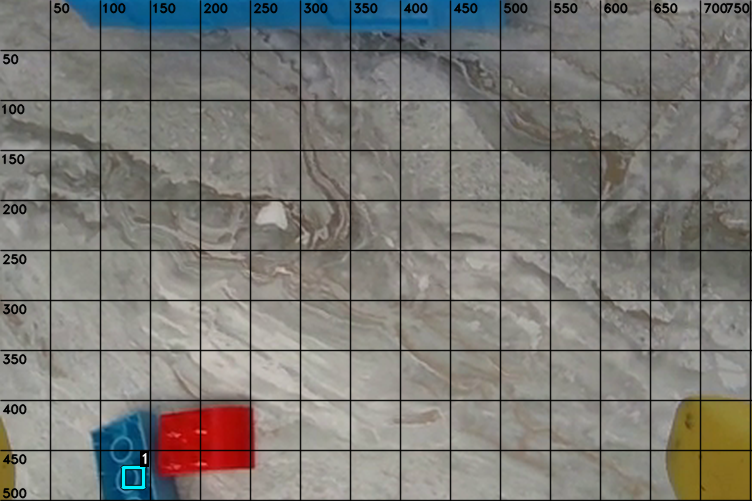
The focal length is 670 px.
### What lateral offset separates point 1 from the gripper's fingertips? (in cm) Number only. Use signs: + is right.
-10.8

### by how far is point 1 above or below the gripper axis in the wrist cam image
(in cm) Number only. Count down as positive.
22.6

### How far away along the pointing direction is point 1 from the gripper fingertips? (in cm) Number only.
18.9

